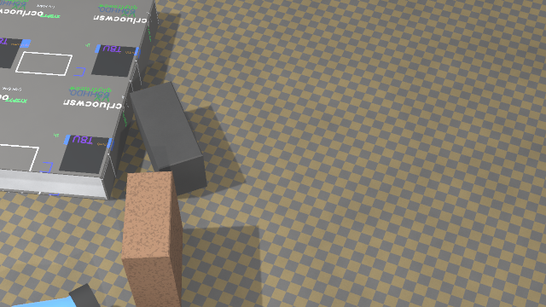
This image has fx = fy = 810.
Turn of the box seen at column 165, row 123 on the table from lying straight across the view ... 69°
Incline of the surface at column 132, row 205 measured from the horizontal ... 0°
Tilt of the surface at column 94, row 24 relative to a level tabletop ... 0°
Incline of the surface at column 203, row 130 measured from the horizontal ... 0°
